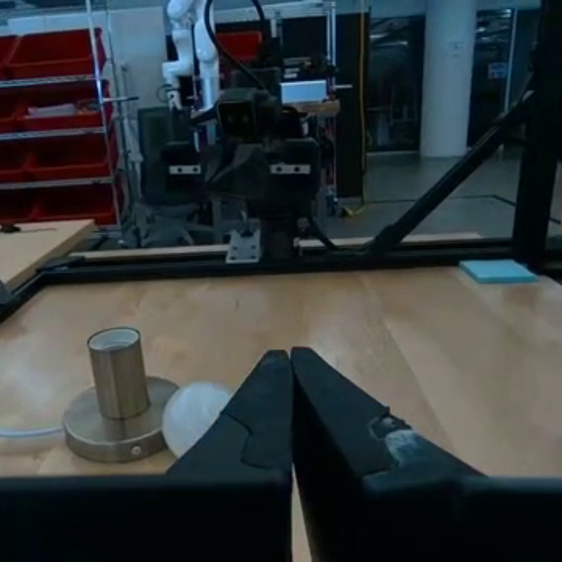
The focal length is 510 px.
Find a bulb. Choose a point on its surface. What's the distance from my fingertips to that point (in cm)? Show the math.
Where the fingertips would meet: at (291, 374), depth ≈ 11.0 cm
Bulb: at (197, 403), depth ≈ 36.5 cm
Ahead = object depth − fingertip depth = 36.5 − 11.0 = 25.5 cm
Right of the fingertips ≈ -4.4 cm
Down from the fingertips ≈ 6.6 cm
Distance = √(ahead² + right² + down²) = √(25.5² + (-4.4)² + 6.6²) = 26.7 cm
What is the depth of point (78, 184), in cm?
366.4
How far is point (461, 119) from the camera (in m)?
5.52
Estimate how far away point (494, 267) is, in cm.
71.2
